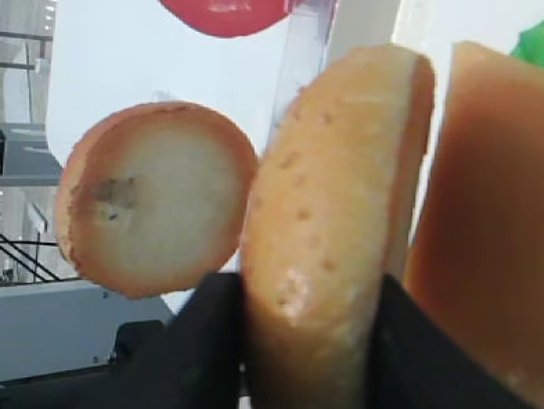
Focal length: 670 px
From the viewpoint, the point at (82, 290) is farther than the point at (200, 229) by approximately 596 millimetres.
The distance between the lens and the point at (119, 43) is 510 millimetres.
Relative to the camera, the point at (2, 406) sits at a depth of 419 millimetres.
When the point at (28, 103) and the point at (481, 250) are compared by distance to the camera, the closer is the point at (481, 250).
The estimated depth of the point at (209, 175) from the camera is 311 millimetres.
